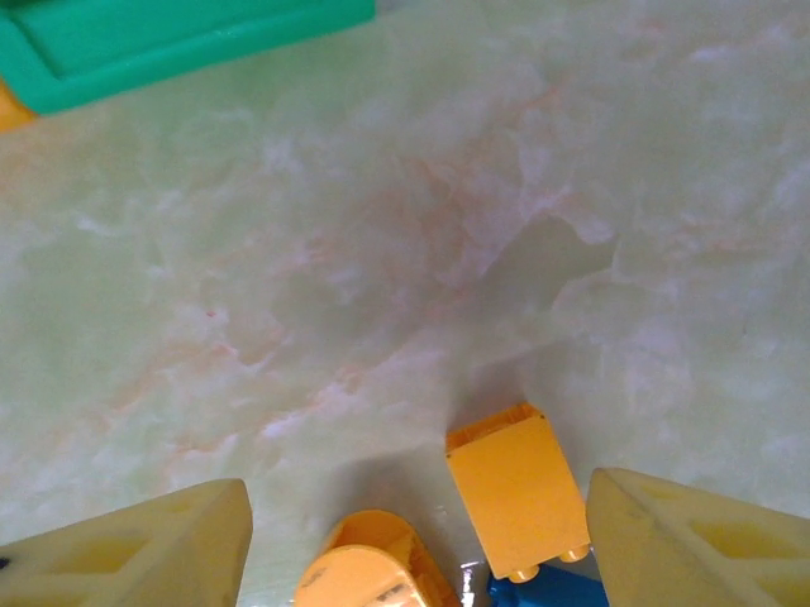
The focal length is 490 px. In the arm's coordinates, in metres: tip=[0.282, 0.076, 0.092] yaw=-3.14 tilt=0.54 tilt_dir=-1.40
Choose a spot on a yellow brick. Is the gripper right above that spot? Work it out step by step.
Yellow brick: at (515, 495)
Spot straight below the gripper: (441, 430)
Error right in the picture ≈ 0.023 m
Error up in the picture ≈ -0.013 m
Picture right, in the arm's axes = (cos(yaw), sin(yaw)) = (cos(-3.14), sin(-3.14)) = (-1.000, -0.002)
Picture up, in the arm's axes = (-sin(yaw), cos(yaw)) = (0.002, -1.000)
Move = error right * picture right + error up * picture up = 0.023 * (-1.000, -0.002) + (-0.013) * (0.002, -1.000) = (-0.023, 0.013) m
New position = tip + move = (0.282, 0.076) + (-0.023, 0.013) = (0.259, 0.089) m
Distance to move = sqrt((-0.023)^2 + 0.013^2) = 0.026 m
Lined up (within 0.02 m)? 0.026 >= 0.02, so no
